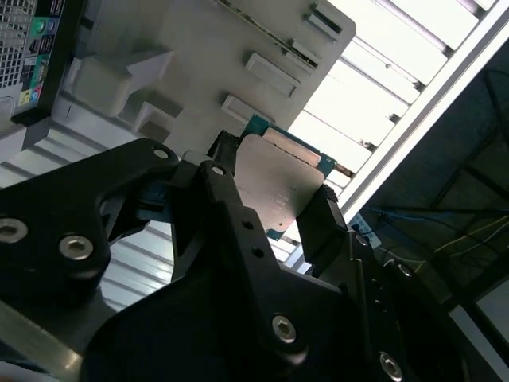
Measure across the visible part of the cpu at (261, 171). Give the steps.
Real span ~ 4.3 cm
Endpoints: (236, 152), (306, 204)
Span in the image = sqrt((306 - 236)**2 + (204 - 152)**2) = 87 px
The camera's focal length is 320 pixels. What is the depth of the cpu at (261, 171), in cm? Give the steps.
Distance from the camera = focal length * real span / span in the image = 320 * 4.3 / 87 = 15.8 cm
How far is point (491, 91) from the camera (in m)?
1.104
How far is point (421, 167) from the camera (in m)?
1.249
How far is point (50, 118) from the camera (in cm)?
33.0
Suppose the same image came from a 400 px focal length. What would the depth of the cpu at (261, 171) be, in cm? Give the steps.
Distance from the camera = focal length * real span / span in the image = 400 * 4.3 / 87 = 19.8 cm
